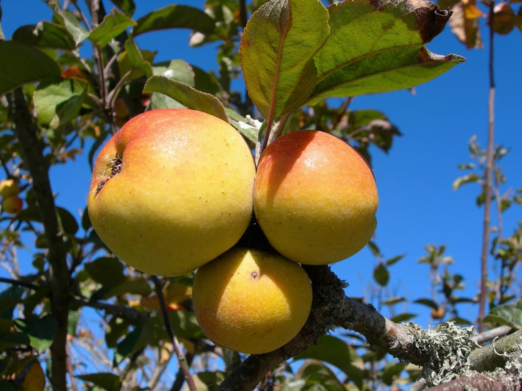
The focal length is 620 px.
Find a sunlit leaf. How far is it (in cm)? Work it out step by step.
Position in the image: (186, 96)
Edges: (147, 80), (227, 117)
Size in the image = sqrt((227 - 147)^2 + (117 - 80)^2) = 88 px
Actual size: about 4.2 cm
Depth = focal length * actual size / size in the image = 620 * 4.2 / 88 = 29.6 cm
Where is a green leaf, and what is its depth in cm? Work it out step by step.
Position in the image: (385, 73)
Edges: (309, 97), (463, 58)
Size in the image = sqrt((463 - 309)^2 + (97 - 58)^2) = 159 px
Actual size: about 7.4 cm
Depth = focal length * actual size / size in the image = 620 * 7.4 / 159 = 28.9 cm
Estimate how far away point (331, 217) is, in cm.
25.2
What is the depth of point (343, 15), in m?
0.267
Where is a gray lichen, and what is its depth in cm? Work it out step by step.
Position in the image: (444, 351)
Edges: (443, 324), (446, 382)
Size in the image = sqrt((446 - 443)^2 + (382 - 324)^2) = 58 px
Actual size: about 2.9 cm
Depth = focal length * actual size / size in the image = 620 * 2.9 / 58 = 31.0 cm
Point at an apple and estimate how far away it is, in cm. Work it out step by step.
Position in the image: (171, 190)
Edges: (111, 249), (234, 129)
Size in the image = sqrt((234 - 111)^2 + (249 - 129)^2) = 172 px
Actual size: about 6.9 cm
Depth = focal length * actual size / size in the image = 620 * 6.9 / 172 = 24.9 cm
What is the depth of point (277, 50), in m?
0.269
